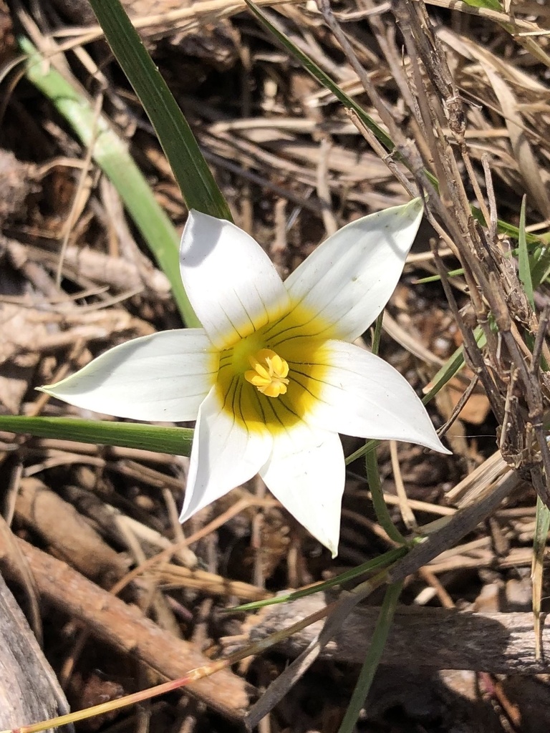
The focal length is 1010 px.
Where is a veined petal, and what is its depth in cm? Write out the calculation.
Pixel: (146, 378)
Edge pixels: (43, 391), (216, 363)
Apparent span = sqrt((216 - 43)^2 + (391 - 363)^2) = 175 px
Actual span ≈ 1.7 cm
Depth = focal length * actual span / apparent span = 1010 * 1.7 / 175 = 9.8 cm
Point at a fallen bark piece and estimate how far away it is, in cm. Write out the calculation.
Pixel: (68, 532)
Edge pixels: (20, 488), (119, 579)
Apparent span = sqrt((119 - 20)^2 + (579 - 488)^2) = 134 px
Actual span ≈ 1.8 cm
Depth = focal length * actual span / apparent span = 1010 * 1.8 / 134 = 13.6 cm
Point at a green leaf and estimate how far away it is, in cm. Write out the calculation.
Pixel: (113, 169)
Edge pixels: (23, 36), (199, 325)
Apparent span = sqrt((199 - 23)^2 + (325 - 36)^2) = 338 px
Actual span ≈ 4.5 cm
Depth = focal length * actual span / apparent span = 1010 * 4.5 / 338 = 13.4 cm
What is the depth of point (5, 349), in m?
0.137
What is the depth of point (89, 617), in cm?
12.6
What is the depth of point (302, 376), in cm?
11.7
